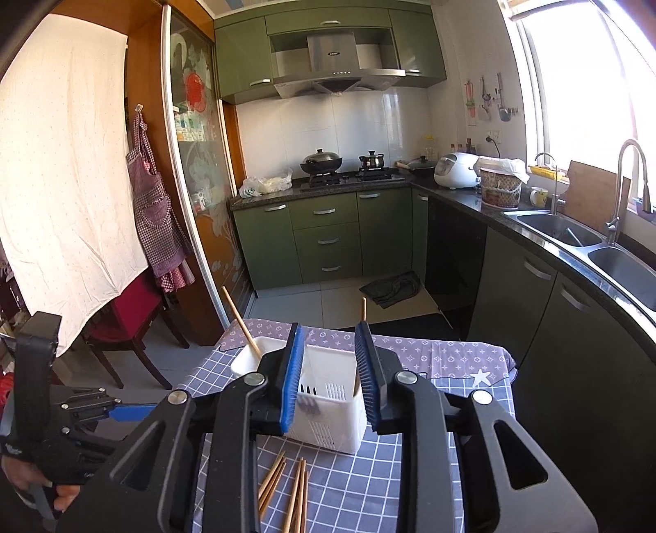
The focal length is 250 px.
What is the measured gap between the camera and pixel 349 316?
5.533 feet

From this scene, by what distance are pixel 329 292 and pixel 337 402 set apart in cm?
177.8

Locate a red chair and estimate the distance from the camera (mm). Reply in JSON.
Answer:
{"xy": [131, 311], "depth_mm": 1035}

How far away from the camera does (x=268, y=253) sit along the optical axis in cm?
183.3

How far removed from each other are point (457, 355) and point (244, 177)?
2.106 metres

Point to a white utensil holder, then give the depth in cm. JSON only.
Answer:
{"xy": [332, 413], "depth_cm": 21.6}

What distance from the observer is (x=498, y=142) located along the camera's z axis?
118.4 cm

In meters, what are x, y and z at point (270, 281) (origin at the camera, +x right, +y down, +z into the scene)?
(-0.431, 0.082, 1.955)

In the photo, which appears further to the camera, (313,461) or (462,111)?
(462,111)

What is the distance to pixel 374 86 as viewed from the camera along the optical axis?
1.655 m

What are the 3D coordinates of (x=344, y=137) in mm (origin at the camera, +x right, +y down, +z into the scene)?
(161, -1142, 1950)

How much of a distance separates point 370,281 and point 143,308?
5.416 ft

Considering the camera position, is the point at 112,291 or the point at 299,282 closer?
the point at 112,291

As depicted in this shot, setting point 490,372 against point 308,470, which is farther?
point 490,372

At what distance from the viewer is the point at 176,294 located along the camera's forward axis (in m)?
1.347

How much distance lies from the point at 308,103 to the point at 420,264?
5.283 feet

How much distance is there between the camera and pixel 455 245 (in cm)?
116.0

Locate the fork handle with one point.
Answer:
[363,308]

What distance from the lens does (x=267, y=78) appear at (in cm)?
138.0

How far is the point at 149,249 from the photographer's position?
1073mm
